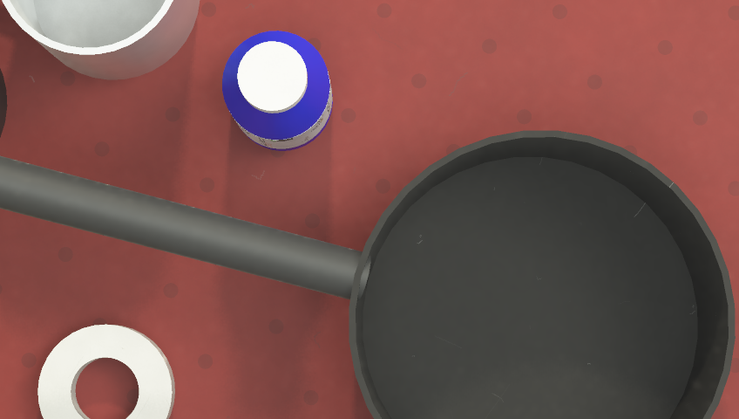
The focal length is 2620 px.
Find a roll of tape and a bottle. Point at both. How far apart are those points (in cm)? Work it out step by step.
Roll of tape: at (107, 346), depth ~ 122.8 cm
Bottle: at (278, 90), depth ~ 113.2 cm
Difference in the image plane ~ 14.2 cm
Depth difference = 122.8 - 113.2 = 9.6 cm
Distance = sqrt(difference in the image plane**2 + depth difference**2) = sqrt(14.2**2 + 9.6**2) = 17.1 cm
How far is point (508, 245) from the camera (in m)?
1.244
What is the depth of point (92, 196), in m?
1.134
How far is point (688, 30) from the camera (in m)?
1.253
